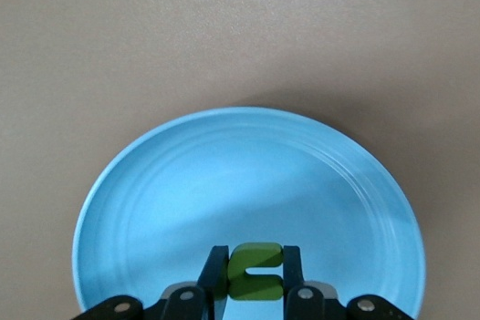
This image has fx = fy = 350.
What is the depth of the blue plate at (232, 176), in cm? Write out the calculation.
Physical size ≈ 17.9 cm
Edges: (83, 206), (413, 214)
Apparent size = √((413 - 83)² + (214 - 206)²) = 330 px
Depth = focal length × physical size / apparent size = 350 × 17.9 / 330 = 19.0 cm
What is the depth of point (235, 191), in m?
0.209
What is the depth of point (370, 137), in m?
0.207
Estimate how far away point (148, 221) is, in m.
0.213
